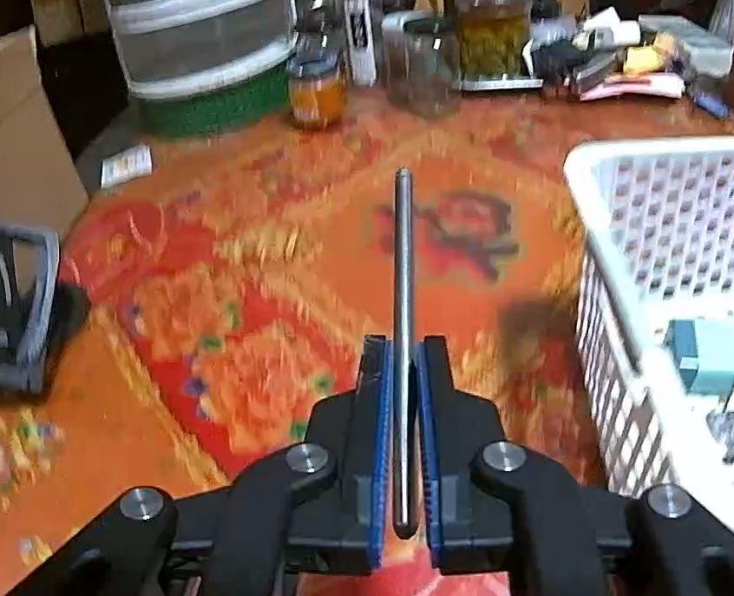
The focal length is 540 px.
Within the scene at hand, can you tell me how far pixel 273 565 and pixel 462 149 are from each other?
520 mm

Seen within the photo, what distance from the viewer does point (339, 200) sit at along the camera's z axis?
1.603 ft

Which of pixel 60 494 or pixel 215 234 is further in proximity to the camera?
pixel 215 234

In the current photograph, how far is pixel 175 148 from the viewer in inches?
24.16

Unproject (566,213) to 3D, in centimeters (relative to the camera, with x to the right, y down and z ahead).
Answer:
(17.2, -7.0, 43.5)

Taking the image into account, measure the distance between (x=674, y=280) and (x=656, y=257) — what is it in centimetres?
2.7

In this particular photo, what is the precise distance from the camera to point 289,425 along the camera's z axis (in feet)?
1.053

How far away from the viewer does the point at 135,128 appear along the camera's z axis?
2.238ft

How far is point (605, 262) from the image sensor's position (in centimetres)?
19.9

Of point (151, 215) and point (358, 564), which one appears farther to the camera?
point (151, 215)

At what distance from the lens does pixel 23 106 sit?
16.23 inches

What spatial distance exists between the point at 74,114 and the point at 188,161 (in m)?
0.762

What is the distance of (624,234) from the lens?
0.966 ft

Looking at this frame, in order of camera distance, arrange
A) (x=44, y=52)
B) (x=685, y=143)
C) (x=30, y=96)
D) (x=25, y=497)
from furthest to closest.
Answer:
(x=44, y=52), (x=30, y=96), (x=25, y=497), (x=685, y=143)

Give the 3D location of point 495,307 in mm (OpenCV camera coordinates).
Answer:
(90, 8, 369)

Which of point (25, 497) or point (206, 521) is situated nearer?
point (206, 521)

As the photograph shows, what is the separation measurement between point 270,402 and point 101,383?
5.32 inches

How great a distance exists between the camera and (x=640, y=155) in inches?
10.26

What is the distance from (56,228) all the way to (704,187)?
566 millimetres

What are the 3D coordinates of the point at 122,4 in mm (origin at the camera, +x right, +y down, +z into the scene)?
(-306, -341, 528)

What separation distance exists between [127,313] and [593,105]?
0.559 metres

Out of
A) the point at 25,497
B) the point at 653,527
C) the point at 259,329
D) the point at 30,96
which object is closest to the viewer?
the point at 653,527

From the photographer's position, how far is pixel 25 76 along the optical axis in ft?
1.338
